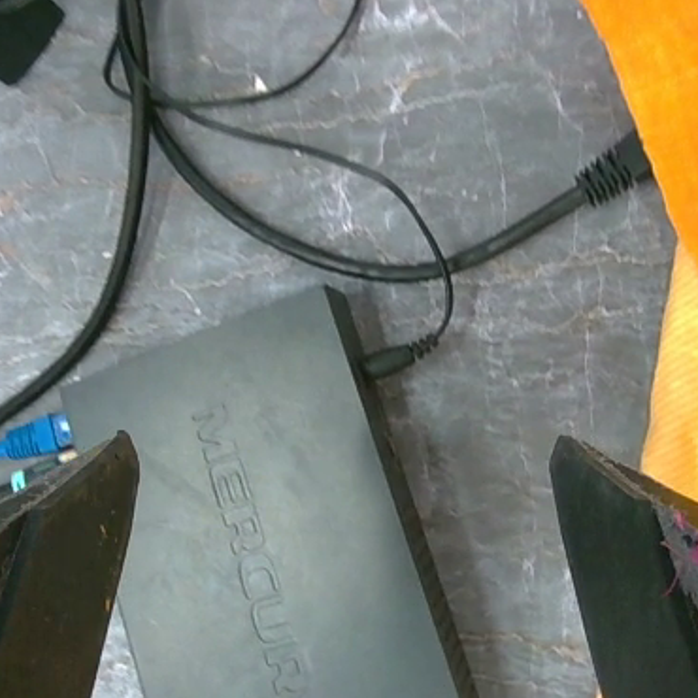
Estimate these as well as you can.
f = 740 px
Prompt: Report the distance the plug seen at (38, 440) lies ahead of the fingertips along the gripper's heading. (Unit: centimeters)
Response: Something like 7 cm.

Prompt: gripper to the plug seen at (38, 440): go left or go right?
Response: I'm going with left.

